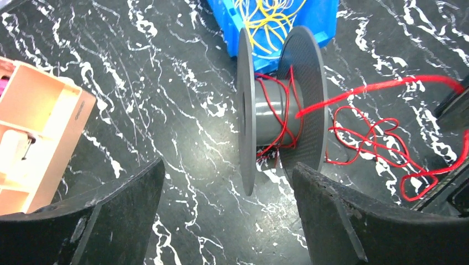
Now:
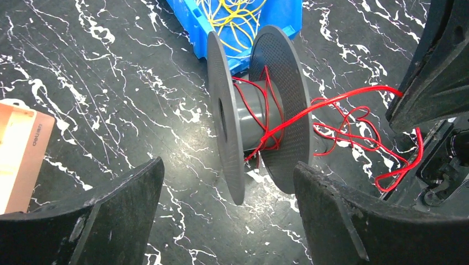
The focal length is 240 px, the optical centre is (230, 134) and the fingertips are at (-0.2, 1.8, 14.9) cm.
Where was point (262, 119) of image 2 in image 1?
[281, 116]
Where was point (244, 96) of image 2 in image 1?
[267, 92]
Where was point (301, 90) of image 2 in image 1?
[320, 91]
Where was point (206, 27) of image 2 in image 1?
[238, 25]
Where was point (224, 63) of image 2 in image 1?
[248, 57]
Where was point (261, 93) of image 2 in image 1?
[283, 91]
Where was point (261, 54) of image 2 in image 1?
[289, 56]
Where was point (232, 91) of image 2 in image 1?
[252, 84]
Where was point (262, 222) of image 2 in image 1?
[272, 222]
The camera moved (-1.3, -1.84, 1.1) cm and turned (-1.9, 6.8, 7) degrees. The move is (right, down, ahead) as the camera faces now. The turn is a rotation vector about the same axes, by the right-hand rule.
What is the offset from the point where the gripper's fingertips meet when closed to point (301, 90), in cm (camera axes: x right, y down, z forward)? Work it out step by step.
Same point in image 1: (320, 91)
Lens distortion: small
Corrected for the turn = (320, 91) rotated by (1.9, -6.8, -7) degrees = (283, 76)
Parallax in x = 283 - 301 = -18 px
Pixels from centre = 283 - 230 = 53 px
Depth = (focal length * move right - pixels from centre * move ahead) / parallax = (240 * (-1.3) - 53 * 1.1) / (-18) = (-312 - 58.3) / (-18) = -370.3 / (-18) = 20.6 cm
Right of the camera = (x - centre x) * depth / focal length = (301 - 230) * 20.6 / 240 = 6.1 cm
Down from the camera = (y - centre y) * depth / focal length = (90 - 134) * 20.6 / 240 = -3.8 cm
Offset = (right, down, depth) - fingertips = (6.1, -3.8, 20.6) - (-0.2, 1.8, 14.9) = (6.3, -5.6, 5.7) cm
Between the fingers? no
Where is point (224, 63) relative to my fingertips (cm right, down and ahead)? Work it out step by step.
Same point in image 1: (248, 57)
Lens distortion: small
Corrected for the turn = (248, 57) rotated by (1.9, -6.8, -7) degrees = (209, 48)
Parallax in x = 209 - 224 = -15 px
Pixels from centre = 209 - 230 = -21 px
Depth = (focal length * move right - pixels from centre * move ahead) / parallax = (240 * (-1.3) - (-21) * 1.1) / (-15) = (-312 - (-23.1)) / (-15) = -288.9 / (-15) = 19.3 cm
Right of the camera = (x - centre x) * depth / focal length = (224 - 230) * 19.3 / 240 = -0.5 cm
Down from the camera = (y - centre y) * depth / focal length = (63 - 134) * 19.3 / 240 = -5.7 cm
Offset = (right, down, depth) - fingertips = (-0.5, -5.7, 19.3) - (-0.2, 1.8, 14.9) = (-0.3, -7.5, 4.4) cm
Between the fingers? no
